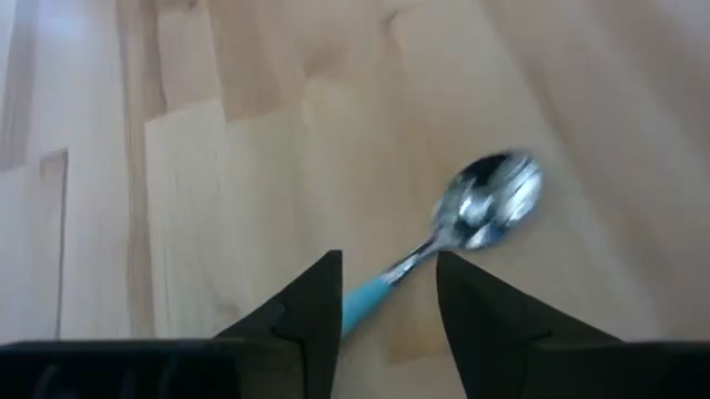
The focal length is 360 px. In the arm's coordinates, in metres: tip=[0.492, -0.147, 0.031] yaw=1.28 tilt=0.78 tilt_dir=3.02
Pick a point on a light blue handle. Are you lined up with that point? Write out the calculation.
Light blue handle: pixel (363, 298)
Spot straight below the gripper: (397, 281)
Offset right in the image ≈ -0.012 m
Offset up in the image ≈ -0.006 m
Image right, in the arm's axes = (cos(yaw), sin(yaw)) = (cos(1.28), sin(1.28)) = (0.287, 0.958)
Image up, in the arm's axes = (-sin(yaw), cos(yaw)) = (-0.958, 0.287)
Move = offset right × image right + offset up × image up = -0.012 × (0.287, 0.958) + (-0.006) × (-0.958, 0.287) = (0.002, -0.013) m
Target = tip + move = (0.492, -0.147) + (0.002, -0.013) = (0.494, -0.160) m
Distance to move = √(0.002² + (-0.013)²) = 0.013 m
Lined up (within 0.02 m)? 0.013 < 0.02, so yes
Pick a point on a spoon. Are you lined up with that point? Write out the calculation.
Spoon: pixel (492, 194)
Spot straight below the gripper: (397, 281)
Offset right in the image ≈ 0.036 m
Offset up in the image ≈ 0.030 m
Image right, in the arm's axes = (cos(yaw), sin(yaw)) = (cos(1.28), sin(1.28)) = (0.287, 0.958)
Image up, in the arm's axes = (-sin(yaw), cos(yaw)) = (-0.958, 0.287)
Move = offset right × image right + offset up × image up = 0.036 × (0.287, 0.958) + 0.030 × (-0.958, 0.287) = (-0.018, 0.043) m
Target = tip + move = (0.492, -0.147) + (-0.018, 0.043) = (0.474, -0.104) m
Distance to move = √((-0.018)² + 0.043²) = 0.047 m
Lined up (within 0.02 m)? 0.047 ≥ 0.02, so no
